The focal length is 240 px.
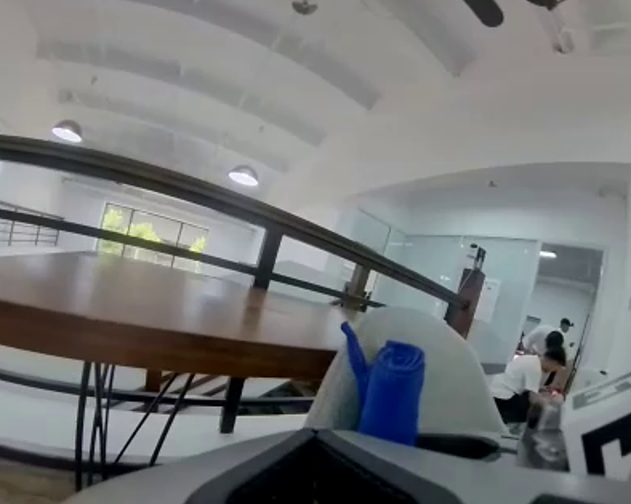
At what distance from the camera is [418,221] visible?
465.4 centimetres

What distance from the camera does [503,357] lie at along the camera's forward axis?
2657 millimetres

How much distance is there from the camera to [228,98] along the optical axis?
401.9 cm

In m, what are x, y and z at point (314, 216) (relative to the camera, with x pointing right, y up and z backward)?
(-0.013, 0.673, -4.708)

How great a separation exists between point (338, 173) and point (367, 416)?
4.059 meters

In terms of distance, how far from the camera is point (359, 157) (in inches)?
140.99

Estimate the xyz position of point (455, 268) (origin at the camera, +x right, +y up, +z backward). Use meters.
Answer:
(2.356, -0.184, -3.821)

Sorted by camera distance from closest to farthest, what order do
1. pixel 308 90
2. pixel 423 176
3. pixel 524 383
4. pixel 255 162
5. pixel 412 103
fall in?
1. pixel 524 383
2. pixel 423 176
3. pixel 412 103
4. pixel 308 90
5. pixel 255 162

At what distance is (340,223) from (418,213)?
1.763 meters

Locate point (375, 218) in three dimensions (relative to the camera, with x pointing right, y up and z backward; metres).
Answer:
(1.118, 0.650, -4.605)

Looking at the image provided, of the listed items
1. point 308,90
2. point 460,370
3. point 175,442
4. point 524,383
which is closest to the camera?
point 460,370

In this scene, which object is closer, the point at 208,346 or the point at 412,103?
the point at 208,346

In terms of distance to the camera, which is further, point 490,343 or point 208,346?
point 490,343

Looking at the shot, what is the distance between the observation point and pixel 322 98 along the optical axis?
3.829m

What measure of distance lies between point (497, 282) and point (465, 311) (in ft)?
7.038

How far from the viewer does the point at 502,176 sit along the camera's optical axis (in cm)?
192.1

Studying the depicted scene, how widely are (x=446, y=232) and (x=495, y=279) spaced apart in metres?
1.233

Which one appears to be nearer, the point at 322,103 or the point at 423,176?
the point at 423,176

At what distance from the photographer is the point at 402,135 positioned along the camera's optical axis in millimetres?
2938

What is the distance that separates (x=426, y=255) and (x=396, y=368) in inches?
185.85

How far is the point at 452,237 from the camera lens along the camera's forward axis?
4075 millimetres

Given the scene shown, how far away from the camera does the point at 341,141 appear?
417.7cm

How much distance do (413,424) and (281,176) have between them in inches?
248.94
